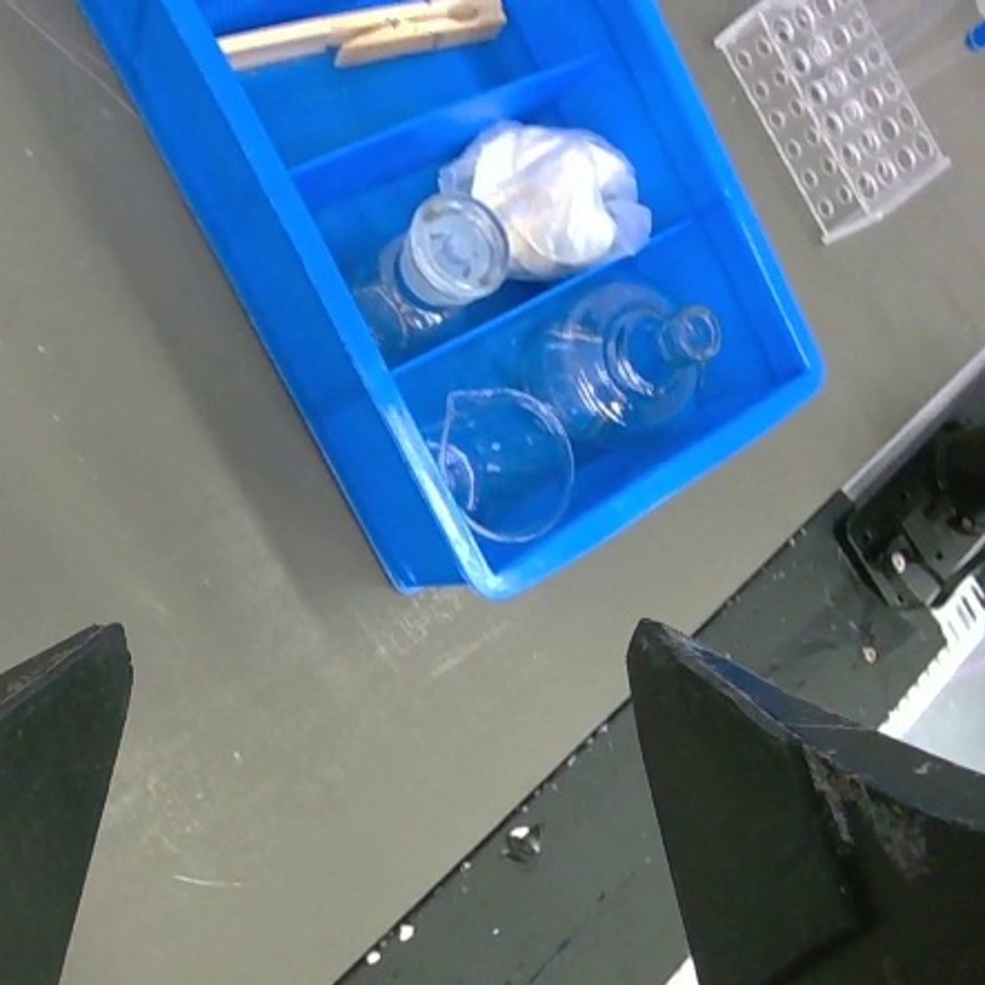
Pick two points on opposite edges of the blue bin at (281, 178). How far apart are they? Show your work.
Physical span ≈ 20.9 cm
Opposite edges: (254, 321), (694, 87)
Span in the image = √((694 - 254)² + (321 - 87)²) = 498 px
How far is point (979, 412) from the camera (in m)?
0.520
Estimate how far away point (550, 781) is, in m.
0.404
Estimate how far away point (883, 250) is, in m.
0.518
